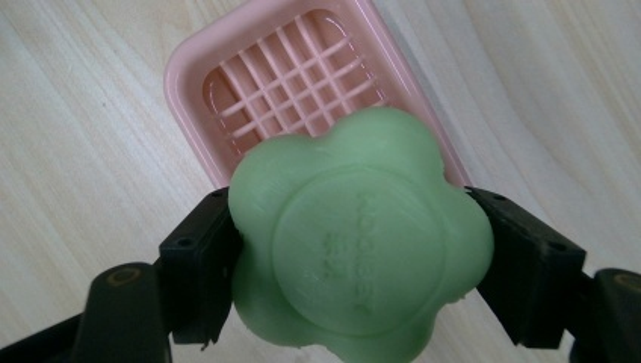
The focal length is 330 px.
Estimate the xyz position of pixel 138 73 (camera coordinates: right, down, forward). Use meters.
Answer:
(-0.086, -0.051, 0.155)

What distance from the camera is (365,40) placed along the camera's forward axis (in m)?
0.122

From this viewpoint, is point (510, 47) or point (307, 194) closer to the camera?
point (307, 194)

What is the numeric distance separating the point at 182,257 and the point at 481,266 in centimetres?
6.4

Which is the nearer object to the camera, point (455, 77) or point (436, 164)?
point (436, 164)

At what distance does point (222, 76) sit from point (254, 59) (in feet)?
0.049

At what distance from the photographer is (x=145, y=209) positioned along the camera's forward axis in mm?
160

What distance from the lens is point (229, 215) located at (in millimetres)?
78

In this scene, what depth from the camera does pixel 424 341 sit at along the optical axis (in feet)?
0.235

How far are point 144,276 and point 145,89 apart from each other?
0.121 metres

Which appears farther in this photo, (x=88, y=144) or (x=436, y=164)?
(x=88, y=144)

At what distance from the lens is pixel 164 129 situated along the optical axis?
15.7 cm

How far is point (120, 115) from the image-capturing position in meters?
0.157

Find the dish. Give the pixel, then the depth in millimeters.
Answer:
(295, 83), 140 millimeters

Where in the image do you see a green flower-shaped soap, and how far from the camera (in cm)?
(356, 242), 6.7 cm

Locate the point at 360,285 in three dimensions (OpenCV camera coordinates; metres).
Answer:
(0.008, 0.021, 0.067)

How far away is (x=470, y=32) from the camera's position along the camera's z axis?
0.484 feet

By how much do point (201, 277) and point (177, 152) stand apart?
0.107 meters

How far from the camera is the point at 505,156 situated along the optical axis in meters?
0.152
